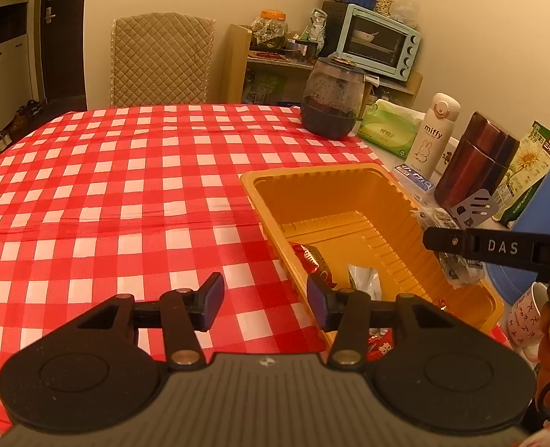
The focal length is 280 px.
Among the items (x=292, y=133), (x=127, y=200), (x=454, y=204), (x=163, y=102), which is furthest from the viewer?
(x=163, y=102)

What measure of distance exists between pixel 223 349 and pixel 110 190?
0.834 ft

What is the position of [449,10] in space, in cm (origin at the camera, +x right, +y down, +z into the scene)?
(81.6, -95.3, 77.4)

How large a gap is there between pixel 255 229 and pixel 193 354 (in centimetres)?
26.1

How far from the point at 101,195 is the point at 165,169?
4.04 inches

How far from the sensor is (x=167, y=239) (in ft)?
0.93

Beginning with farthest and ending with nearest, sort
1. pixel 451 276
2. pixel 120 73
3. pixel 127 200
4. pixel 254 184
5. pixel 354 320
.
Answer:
pixel 120 73
pixel 127 200
pixel 254 184
pixel 451 276
pixel 354 320

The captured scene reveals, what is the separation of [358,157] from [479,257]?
1.373 feet

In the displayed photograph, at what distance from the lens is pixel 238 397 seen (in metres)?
0.05

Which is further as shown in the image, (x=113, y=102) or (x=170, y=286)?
(x=113, y=102)

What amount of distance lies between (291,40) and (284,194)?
3.104 ft

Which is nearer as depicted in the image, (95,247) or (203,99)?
(95,247)

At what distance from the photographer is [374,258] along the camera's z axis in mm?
326

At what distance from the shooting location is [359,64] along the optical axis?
1.06m

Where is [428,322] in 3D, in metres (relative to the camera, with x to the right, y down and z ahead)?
(0.053, 0.034, 0.080)

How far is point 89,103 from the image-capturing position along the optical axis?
3.502ft

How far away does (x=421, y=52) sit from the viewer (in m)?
1.04

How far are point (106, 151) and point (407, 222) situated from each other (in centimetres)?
46.1

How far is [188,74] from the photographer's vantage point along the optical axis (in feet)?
3.17

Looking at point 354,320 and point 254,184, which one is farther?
point 254,184

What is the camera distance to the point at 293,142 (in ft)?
1.65

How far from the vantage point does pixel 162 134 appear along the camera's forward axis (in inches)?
17.14

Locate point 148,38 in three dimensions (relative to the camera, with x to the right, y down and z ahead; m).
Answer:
(-0.490, -0.715, 0.811)
